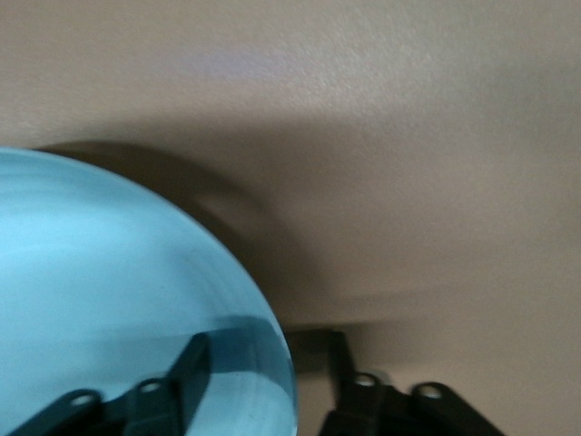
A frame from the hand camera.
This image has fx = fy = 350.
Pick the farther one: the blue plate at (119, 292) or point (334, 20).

That's the blue plate at (119, 292).

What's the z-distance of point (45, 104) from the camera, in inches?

Point (45, 104) sits about 5.1 in away.

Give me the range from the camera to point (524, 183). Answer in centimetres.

Its depth is about 13.8 cm.

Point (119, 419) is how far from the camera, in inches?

Looks like 4.1 in.

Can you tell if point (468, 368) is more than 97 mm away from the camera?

yes

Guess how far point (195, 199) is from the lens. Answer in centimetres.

About 14.0 cm from the camera.

